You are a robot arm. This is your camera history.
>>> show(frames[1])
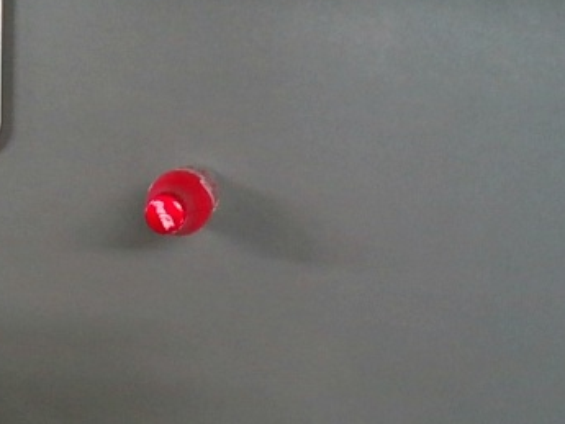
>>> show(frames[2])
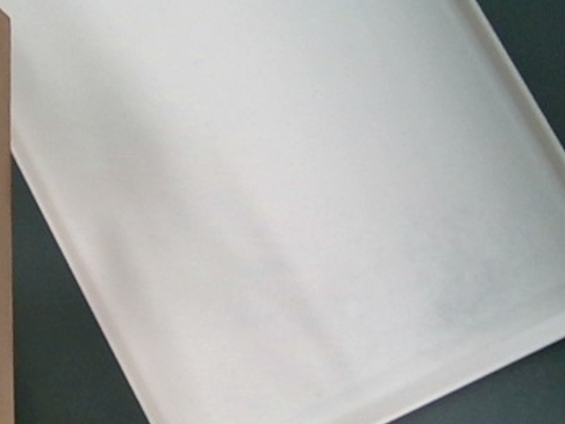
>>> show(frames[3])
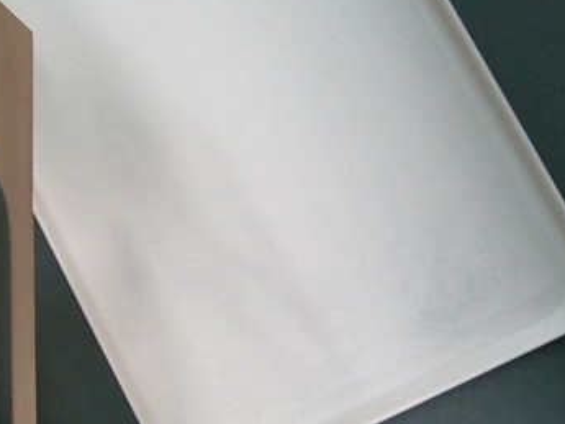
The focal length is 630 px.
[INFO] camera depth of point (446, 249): 37 cm
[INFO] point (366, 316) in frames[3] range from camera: 37 cm
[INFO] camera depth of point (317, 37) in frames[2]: 38 cm
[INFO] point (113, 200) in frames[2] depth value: 37 cm
